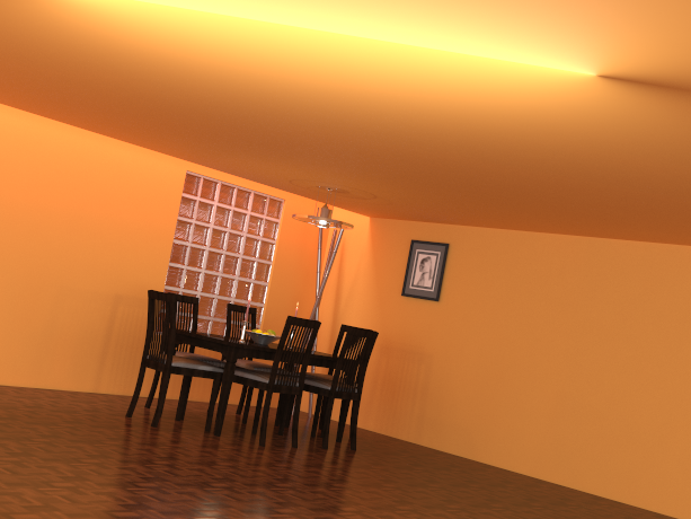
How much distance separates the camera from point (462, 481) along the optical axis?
242 inches

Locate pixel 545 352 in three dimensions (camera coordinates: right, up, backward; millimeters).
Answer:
(1401, -657, -7150)

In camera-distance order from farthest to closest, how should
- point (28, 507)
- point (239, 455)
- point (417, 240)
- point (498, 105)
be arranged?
1. point (417, 240)
2. point (239, 455)
3. point (498, 105)
4. point (28, 507)

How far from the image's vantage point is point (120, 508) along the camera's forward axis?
3641 millimetres

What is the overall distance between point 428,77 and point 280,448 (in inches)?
125

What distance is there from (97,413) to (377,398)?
8.87 feet

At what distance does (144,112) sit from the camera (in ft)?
17.1

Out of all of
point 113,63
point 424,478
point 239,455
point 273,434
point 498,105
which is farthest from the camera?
point 273,434

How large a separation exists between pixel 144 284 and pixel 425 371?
7.41 ft

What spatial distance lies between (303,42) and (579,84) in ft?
2.94

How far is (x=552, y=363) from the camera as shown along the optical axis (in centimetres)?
709

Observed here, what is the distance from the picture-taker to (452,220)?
7566 millimetres

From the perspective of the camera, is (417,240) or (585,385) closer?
(585,385)

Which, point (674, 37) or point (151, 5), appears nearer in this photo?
point (674, 37)

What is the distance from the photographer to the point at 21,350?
6.50 meters

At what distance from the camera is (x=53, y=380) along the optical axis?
6711 mm

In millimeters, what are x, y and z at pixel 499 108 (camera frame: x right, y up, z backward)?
(570, 557, -3771)

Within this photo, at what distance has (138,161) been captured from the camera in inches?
278

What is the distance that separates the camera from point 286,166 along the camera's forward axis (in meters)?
6.26

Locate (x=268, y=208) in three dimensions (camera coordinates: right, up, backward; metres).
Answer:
(-0.62, 0.42, -8.11)

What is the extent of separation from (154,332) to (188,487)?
1.94 meters

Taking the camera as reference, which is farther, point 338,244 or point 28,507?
point 338,244

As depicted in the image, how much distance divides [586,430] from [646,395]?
0.48m
